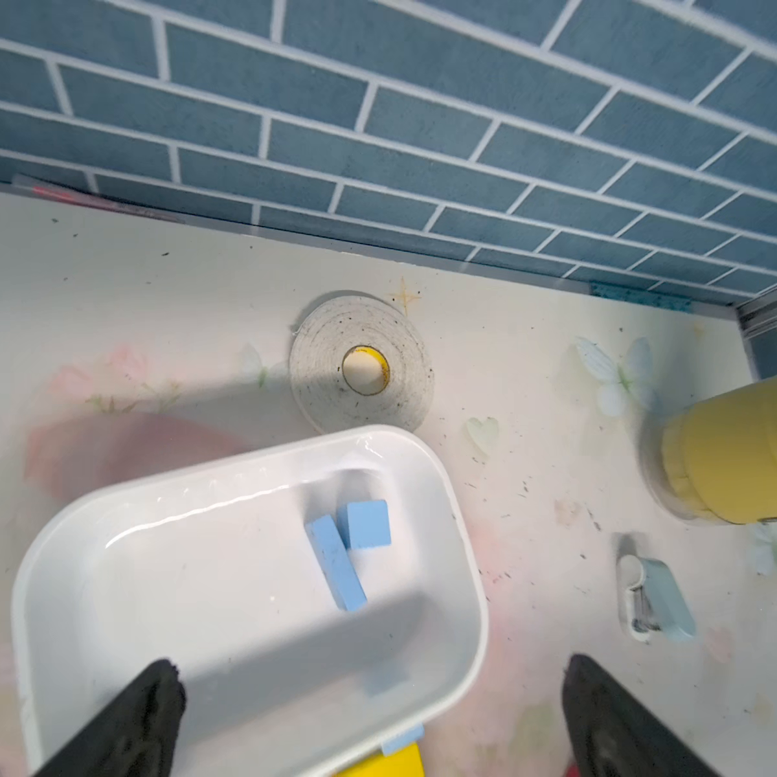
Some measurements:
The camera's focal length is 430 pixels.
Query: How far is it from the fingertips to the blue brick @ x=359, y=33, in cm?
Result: 29.0
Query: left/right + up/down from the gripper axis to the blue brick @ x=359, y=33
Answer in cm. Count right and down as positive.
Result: [-0.5, -15.7]
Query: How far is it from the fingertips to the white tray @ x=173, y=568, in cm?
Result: 22.7
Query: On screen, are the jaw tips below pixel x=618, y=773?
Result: no
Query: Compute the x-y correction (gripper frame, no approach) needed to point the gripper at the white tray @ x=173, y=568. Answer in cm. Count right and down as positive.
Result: [-12.6, 12.0]
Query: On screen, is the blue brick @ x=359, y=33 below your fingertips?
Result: no
